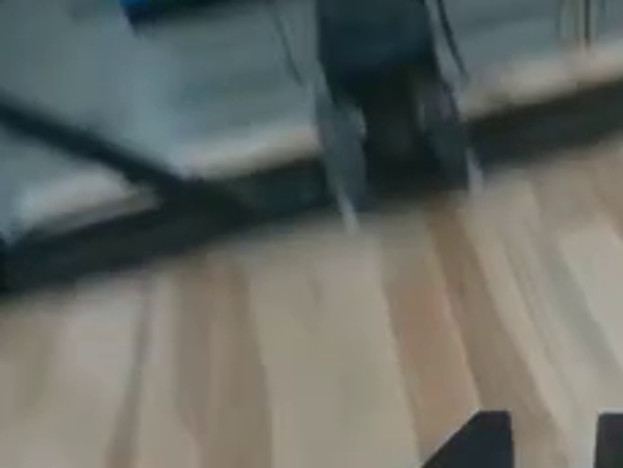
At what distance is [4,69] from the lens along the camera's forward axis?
3837 millimetres

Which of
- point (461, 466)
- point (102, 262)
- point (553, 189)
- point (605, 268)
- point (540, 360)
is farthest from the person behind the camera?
point (102, 262)

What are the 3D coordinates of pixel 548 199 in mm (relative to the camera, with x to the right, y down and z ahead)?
(186, -27, 679)

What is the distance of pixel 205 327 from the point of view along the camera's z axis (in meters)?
0.67

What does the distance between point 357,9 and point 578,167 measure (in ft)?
0.70

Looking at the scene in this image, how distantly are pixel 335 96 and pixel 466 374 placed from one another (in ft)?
0.86

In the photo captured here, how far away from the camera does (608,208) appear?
2.136ft

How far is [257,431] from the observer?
22.34 inches

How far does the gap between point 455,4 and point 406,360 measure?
293.4 cm

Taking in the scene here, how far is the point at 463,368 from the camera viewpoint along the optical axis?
0.56m

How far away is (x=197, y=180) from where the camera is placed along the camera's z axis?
0.74m

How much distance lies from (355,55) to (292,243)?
6.20 inches

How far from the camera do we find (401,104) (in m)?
0.71

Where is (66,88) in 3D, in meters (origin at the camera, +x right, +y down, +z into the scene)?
(-0.874, -0.528, 3.517)

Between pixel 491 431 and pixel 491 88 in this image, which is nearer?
pixel 491 431

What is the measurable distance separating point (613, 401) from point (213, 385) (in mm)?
269

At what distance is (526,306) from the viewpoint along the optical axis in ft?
1.93

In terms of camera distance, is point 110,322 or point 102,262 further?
point 102,262

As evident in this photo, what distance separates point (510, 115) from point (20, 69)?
131.14 inches

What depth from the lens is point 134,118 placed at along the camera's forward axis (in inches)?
123.95

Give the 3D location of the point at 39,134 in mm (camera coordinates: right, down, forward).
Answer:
(-195, -71, 704)

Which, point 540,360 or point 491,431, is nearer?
point 491,431

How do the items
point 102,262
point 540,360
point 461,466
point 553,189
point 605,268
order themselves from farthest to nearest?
point 102,262, point 553,189, point 605,268, point 540,360, point 461,466
